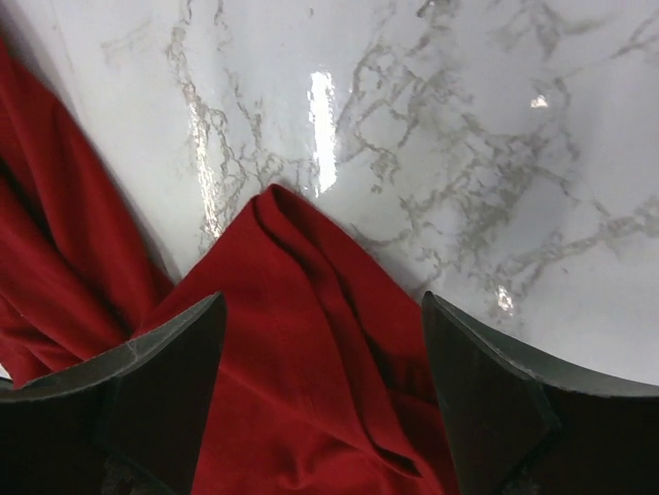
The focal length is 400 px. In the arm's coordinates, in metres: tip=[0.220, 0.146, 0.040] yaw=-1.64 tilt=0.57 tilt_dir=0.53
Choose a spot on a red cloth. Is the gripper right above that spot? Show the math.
Red cloth: pixel (323, 407)
Where the gripper would land: (341, 278)
Gap right in the picture ≈ 0.001 m
Gap up in the picture ≈ -0.047 m
Picture right, in the arm's axes = (cos(yaw), sin(yaw)) = (cos(-1.64), sin(-1.64)) = (-0.069, -0.998)
Picture up, in the arm's axes = (-sin(yaw), cos(yaw)) = (0.998, -0.069)
Move = gap right × picture right + gap up × picture up = 0.001 × (-0.069, -0.998) + (-0.047) × (0.998, -0.069) = (-0.047, 0.002) m
New position = tip + move = (0.220, 0.146) + (-0.047, 0.002) = (0.173, 0.148) m
Length of the move = √((-0.047)² + 0.002²) = 0.047 m
Lined up (within 0.02 m)? 0.047 ≥ 0.02, so no
